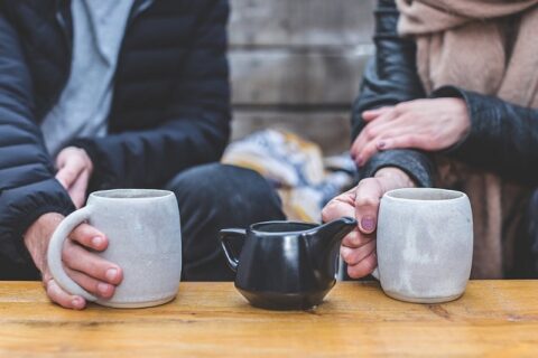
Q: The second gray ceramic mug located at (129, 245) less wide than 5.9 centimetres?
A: No
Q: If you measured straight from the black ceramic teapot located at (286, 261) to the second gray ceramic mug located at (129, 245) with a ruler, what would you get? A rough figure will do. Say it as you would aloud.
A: Sixteen centimetres
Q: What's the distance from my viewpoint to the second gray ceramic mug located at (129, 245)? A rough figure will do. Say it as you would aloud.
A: One hundred twenty-four centimetres
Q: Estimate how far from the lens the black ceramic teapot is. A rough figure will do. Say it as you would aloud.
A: One hundred twenty-two centimetres
